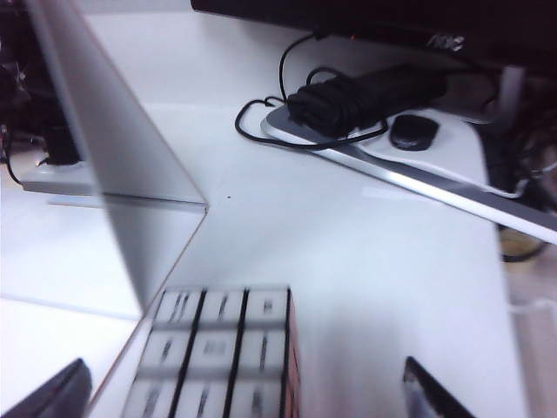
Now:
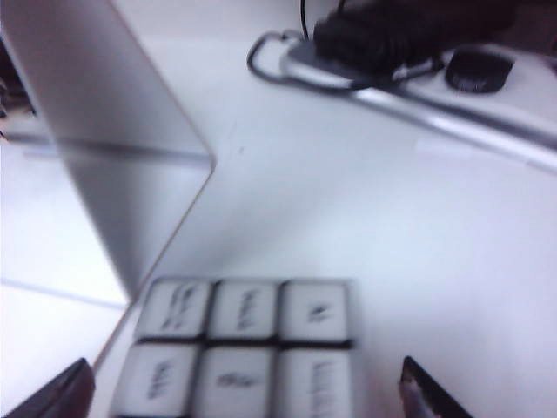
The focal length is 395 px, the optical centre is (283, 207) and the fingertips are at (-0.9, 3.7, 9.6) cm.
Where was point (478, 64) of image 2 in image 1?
[413, 126]
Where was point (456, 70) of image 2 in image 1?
[396, 132]
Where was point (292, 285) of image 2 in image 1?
[254, 290]
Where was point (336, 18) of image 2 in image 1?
[303, 91]
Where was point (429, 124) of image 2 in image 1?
[374, 174]
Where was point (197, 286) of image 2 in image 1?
[193, 294]
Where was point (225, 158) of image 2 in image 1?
[216, 203]
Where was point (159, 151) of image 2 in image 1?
[164, 199]
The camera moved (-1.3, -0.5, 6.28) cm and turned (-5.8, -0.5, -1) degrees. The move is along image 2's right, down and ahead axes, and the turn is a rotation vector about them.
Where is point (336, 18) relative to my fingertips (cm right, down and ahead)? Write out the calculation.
Same point in image 1: (303, 91)
Lens distortion: small
Corrected for the turn = (303, 91) rotated by (5.8, 0.5, 1) degrees = (310, 46)
Parallax in y = 46 - 18 = 28 px
Pixels from centre = 46 - 207 = -161 px
Depth = (focal length * move down - pixels from centre * move ahead) / parallax = (395 * (-0.5) - (-161) * 6.28) / 28 = (-197.5 - (-1011.08)) / 28 = 813.58 / 28 = 29.1 cm
Right of the camera = (x - centre x) * depth / focal length = (336 - 283) * 29.1 / 395 = 3.9 cm
Down from the camera = (y - centre y) * depth / focal length = (18 - 207) * 29.1 / 395 = -13.9 cm
From the fingertips = (right, down, depth) - fingertips = (3.9, -13.9, 29.1) - (-0.9, 3.7, 9.6) = (4.8, -17.6, 19.5) cm
Between the fingers? no
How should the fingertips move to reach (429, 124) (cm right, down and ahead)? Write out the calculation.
Same point in image 1: (374, 174)
Lens distortion: small
Corrected for the turn = (374, 174) rotated by (5.8, 0.5, 1) degrees = (380, 135)
Parallax in x = 380 - 429 = -49 px
Pixels from centre = 380 - 283 = 97 px
Depth = (focal length * move right - pixels from centre * move ahead) / parallax = (395 * (-1.3) - 97 * 6.28) / (-49) = (-513.5 - 609.16) / (-49) = -1122.66 / (-49) = 22.9 cm
Right of the camera = (x - centre x) * depth / focal length = (429 - 283) * 22.9 / 395 = 8.5 cm
Down from the camera = (y - centre y) * depth / focal length = (124 - 207) * 22.9 / 395 = -4.8 cm
From the fingertips = (right, down, depth) - fingertips = (8.5, -4.8, 22.9) - (-0.9, 3.7, 9.6) = (9.4, -8.5, 13.3) cm
Between the fingers? no
